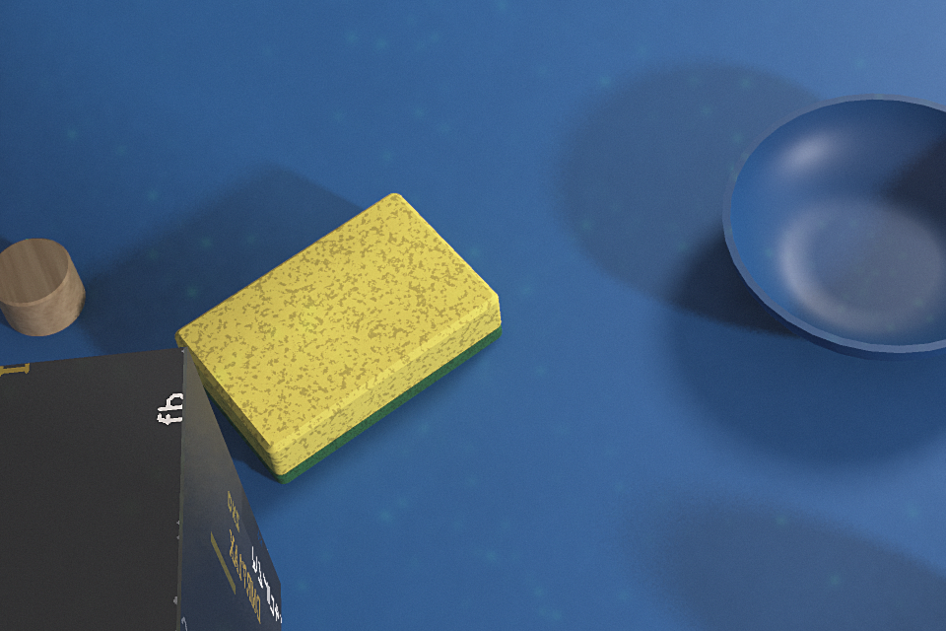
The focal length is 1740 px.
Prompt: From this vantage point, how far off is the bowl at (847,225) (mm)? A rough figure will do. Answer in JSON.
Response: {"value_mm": 669}

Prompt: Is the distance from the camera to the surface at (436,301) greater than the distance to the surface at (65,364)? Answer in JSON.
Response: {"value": true}

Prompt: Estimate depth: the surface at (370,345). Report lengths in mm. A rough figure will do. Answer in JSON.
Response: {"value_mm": 629}

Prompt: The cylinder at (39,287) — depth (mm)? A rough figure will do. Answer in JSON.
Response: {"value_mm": 659}

